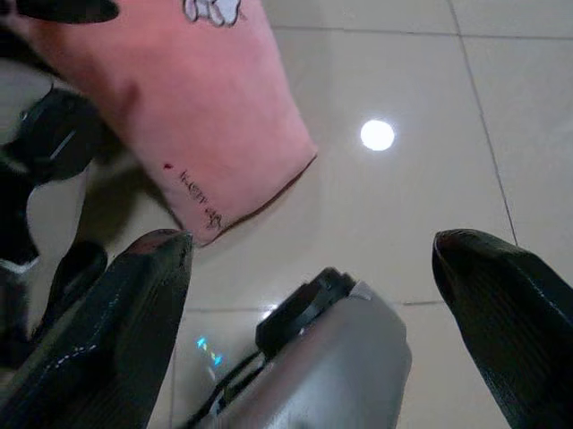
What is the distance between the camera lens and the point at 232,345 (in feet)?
1.796

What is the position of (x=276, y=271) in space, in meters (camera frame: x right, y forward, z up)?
(-0.012, 0.582, -0.095)

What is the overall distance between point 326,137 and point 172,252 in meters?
0.602

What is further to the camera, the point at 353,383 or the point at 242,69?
the point at 242,69

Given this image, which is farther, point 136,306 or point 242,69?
point 242,69

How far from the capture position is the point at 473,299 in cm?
8.3

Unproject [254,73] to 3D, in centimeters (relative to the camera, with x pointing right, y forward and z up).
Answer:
(-3.4, 43.3, 16.3)

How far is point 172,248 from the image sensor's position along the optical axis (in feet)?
0.280

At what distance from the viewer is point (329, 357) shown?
7.05 inches

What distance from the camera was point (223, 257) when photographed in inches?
23.02

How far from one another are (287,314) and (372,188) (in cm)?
42.6

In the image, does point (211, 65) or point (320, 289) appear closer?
point (320, 289)

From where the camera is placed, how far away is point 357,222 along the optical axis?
24.11 inches

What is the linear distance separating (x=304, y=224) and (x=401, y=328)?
1.221 ft

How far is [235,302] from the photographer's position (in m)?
0.566

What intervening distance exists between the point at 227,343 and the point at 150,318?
511 millimetres

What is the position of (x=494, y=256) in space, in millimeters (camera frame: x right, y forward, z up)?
(43, 74, -9)

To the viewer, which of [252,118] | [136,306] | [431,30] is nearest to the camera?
[136,306]

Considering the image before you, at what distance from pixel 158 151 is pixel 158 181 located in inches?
2.00

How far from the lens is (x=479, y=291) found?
80mm

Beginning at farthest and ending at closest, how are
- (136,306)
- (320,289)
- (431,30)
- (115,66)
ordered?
(431,30) > (115,66) > (320,289) > (136,306)

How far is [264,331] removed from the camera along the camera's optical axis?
260mm

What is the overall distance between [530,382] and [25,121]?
0.360 m
